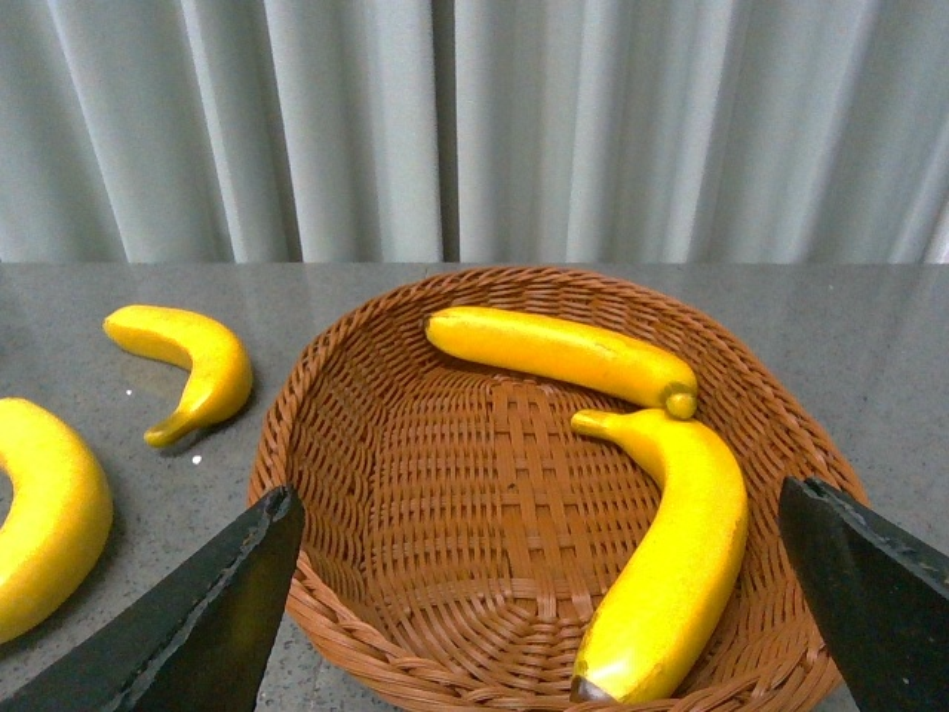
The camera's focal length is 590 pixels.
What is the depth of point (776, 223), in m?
0.646
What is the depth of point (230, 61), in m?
0.553
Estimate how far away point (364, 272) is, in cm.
61.8
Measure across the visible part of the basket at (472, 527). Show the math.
True span ≈ 24.6 cm
Edges: (249, 489), (862, 489)
Apparent span = 862 − 249 = 613 px
